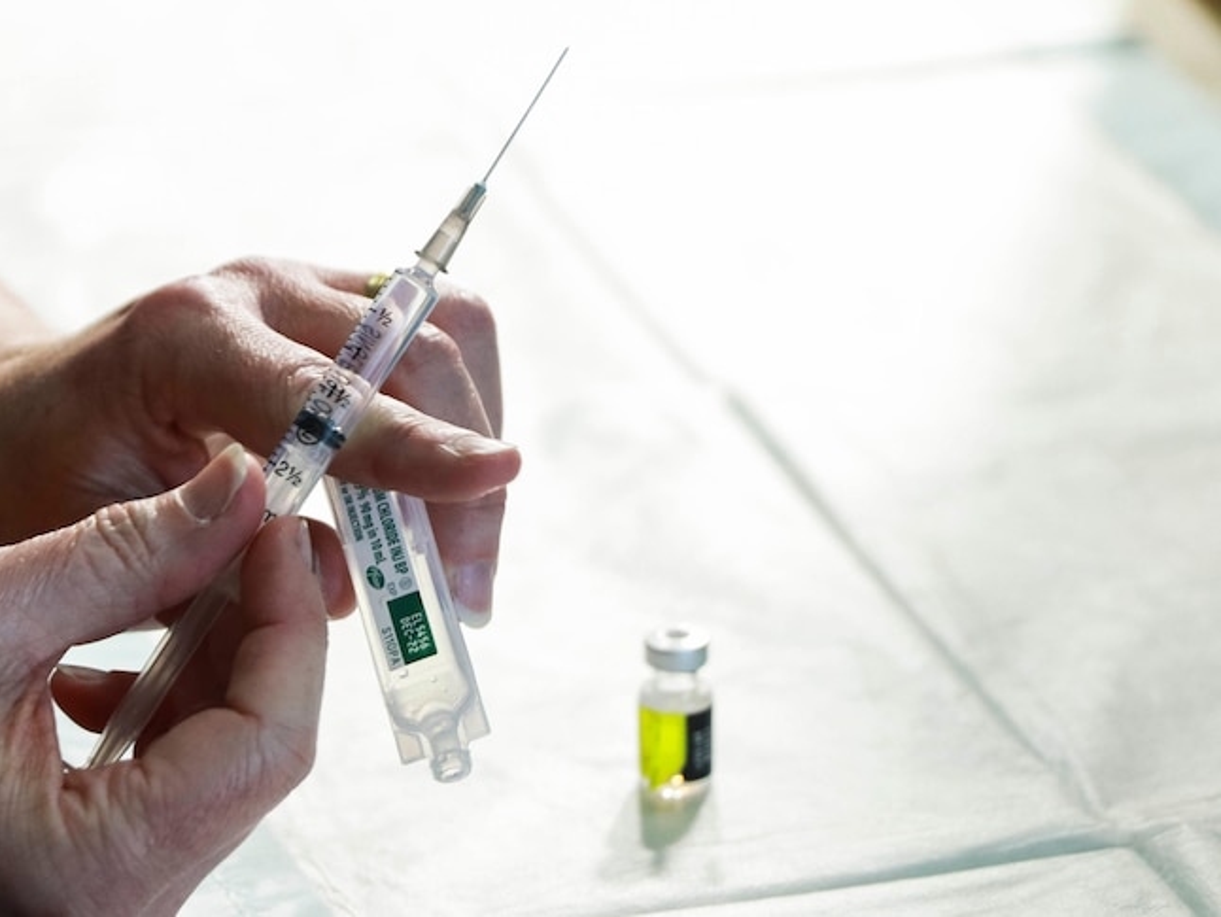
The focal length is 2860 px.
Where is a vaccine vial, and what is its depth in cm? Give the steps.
Location: (675, 717)
Edges: (673, 802), (677, 628)
Size in pixels = √((677 − 673)² + (802 − 628)²) = 174 px
Physical size ≈ 3.3 cm
Distance from the camera = focal length × physical size ÷ size in pixels = 2860 × 3.3 ÷ 174 = 54.2 cm
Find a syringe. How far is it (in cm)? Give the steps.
Location: (314, 445)
Edges: (104, 762), (564, 53)
Size in pixels = √((564 − 104)² + (762 − 53)²) = 845 px
Physical size ≈ 14.5 cm
Distance from the camera = focal length × physical size ÷ size in pixels = 2860 × 14.5 ÷ 845 = 49.1 cm
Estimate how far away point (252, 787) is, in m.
0.451
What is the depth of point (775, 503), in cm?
64.8
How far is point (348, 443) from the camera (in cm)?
49.8
